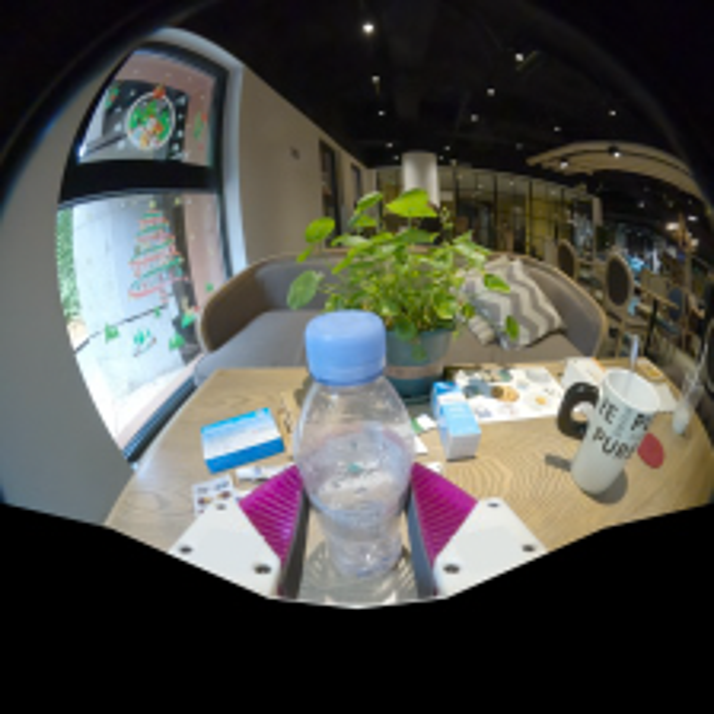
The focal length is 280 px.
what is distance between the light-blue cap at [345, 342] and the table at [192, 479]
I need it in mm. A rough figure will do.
322
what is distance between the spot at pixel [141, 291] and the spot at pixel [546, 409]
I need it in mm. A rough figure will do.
1328
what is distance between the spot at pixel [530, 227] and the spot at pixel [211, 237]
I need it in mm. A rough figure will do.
6178
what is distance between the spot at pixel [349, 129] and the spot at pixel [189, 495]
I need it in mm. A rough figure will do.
5152
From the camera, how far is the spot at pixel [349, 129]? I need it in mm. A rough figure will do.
3514
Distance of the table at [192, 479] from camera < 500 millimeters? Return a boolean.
true
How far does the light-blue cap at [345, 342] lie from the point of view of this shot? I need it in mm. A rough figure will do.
90
